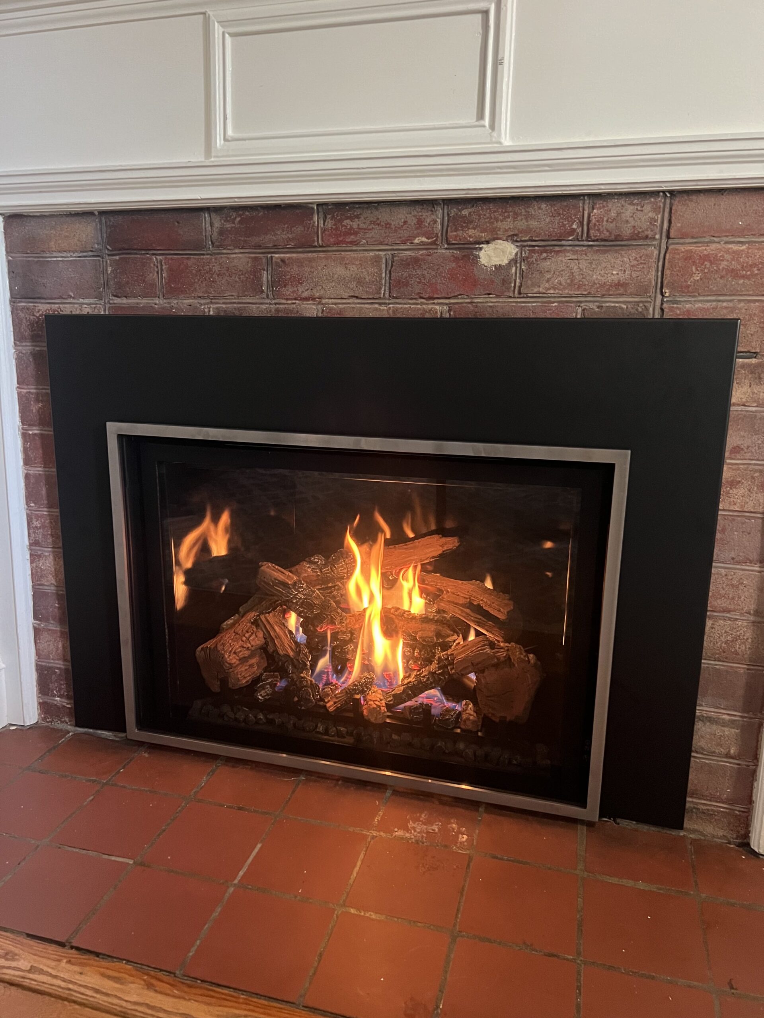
Q1. How far is the gas fireplace insert at (397, 544) from the black metal surround panel at (433, 401)?
A1. roughly 0.25 meters

Q2. Give me the range from the camera to the log set.
A2. roughly 1.78 meters

Q3. How much distance separates the camera from the black metal surround panel?
A3. roughly 1.61 meters

Q4. Estimate the camera's range to the stainless steel trim frame at (387, 446).
A4. roughly 1.63 meters

Q5. What distance is the brick at (589, 271) from the camera at?
A5. roughly 1.55 meters

